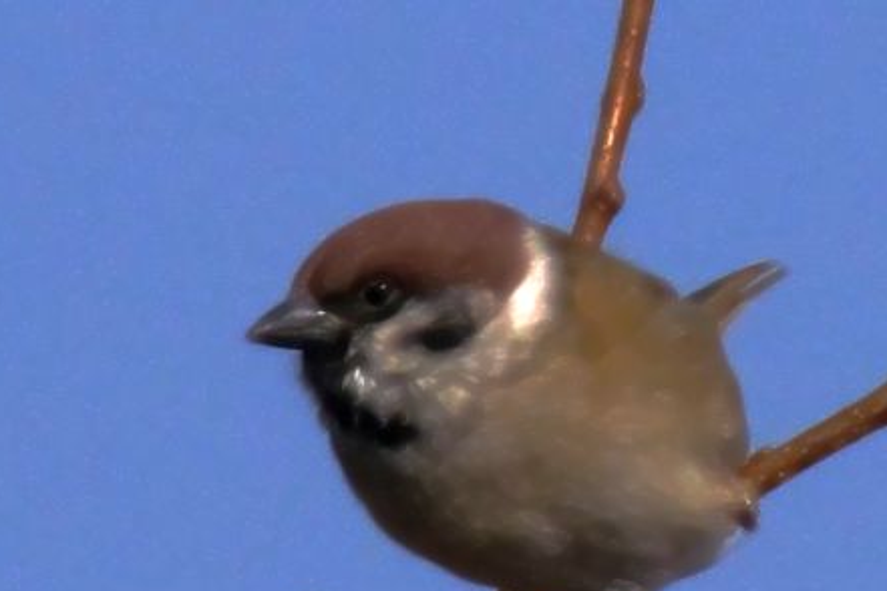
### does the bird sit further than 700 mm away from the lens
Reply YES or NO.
NO

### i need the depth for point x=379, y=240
356 mm

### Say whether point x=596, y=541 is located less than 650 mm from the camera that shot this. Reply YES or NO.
YES

